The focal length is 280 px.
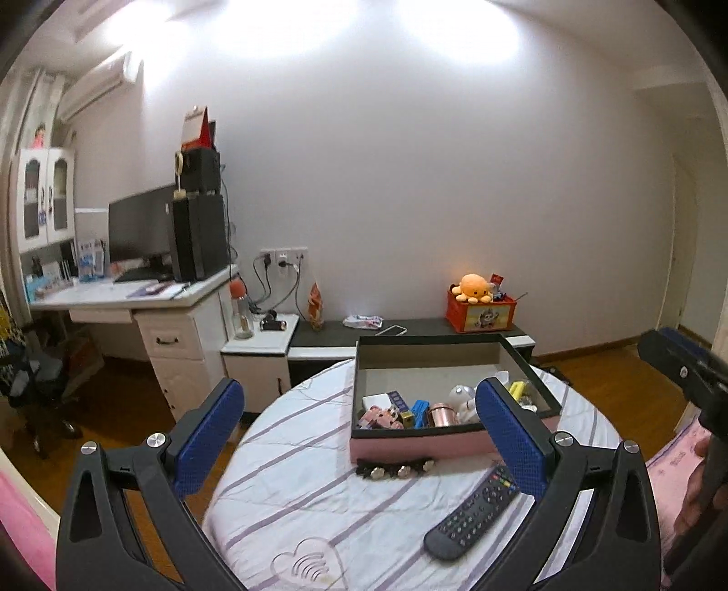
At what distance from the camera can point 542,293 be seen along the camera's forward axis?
150.2 centimetres

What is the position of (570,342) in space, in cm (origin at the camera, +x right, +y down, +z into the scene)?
(159.2, 32.1, 163.3)

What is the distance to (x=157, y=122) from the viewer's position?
1.076m

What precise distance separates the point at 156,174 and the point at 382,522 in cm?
178.6

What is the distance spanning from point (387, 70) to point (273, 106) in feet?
2.016

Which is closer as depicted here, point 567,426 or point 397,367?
point 567,426

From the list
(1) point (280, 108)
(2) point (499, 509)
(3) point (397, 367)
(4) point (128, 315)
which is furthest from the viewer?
(1) point (280, 108)

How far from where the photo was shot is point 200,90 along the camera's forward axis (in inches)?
41.22

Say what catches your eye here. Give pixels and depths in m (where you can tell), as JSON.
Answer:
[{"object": "pink-sided cardboard box", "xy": [427, 443], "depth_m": 0.287}, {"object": "shiny copper-coloured metal cylinder", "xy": [441, 414], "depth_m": 0.320}, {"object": "floor", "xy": [605, 368]}, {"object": "matt dark-grey plastic remote control", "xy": [473, 513], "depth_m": 0.204}, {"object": "round tabletop", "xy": [318, 490], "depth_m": 0.257}]

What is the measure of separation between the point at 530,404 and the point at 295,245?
1.246 m

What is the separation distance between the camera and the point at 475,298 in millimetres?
1262

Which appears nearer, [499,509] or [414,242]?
[499,509]

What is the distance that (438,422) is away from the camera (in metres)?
0.311

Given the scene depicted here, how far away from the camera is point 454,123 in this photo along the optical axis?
118.6 centimetres

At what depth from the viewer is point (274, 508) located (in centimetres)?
22.8

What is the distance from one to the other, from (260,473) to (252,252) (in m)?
1.253

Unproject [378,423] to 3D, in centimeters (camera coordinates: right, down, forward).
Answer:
(2.6, 15.0, 31.7)

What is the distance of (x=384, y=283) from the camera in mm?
1447
